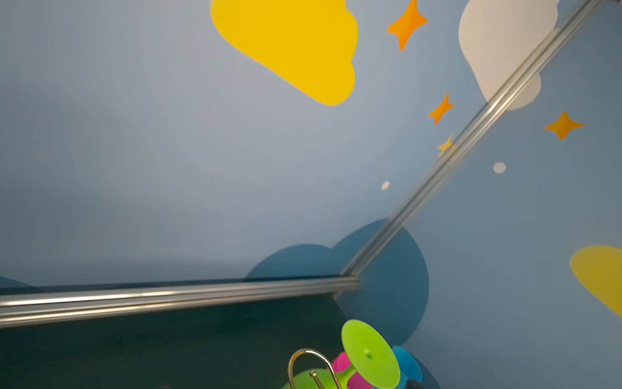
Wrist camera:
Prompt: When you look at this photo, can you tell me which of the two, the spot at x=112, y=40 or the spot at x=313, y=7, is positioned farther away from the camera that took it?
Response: the spot at x=313, y=7

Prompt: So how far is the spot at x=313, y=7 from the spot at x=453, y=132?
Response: 53.9 cm

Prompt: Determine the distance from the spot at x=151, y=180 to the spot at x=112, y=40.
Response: 16.5 cm

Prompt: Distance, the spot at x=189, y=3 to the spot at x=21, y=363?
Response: 50.0 cm

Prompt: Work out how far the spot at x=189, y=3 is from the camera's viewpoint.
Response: 30.5 cm

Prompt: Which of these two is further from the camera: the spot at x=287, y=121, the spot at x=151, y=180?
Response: the spot at x=287, y=121

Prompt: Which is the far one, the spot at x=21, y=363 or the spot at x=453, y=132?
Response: the spot at x=453, y=132

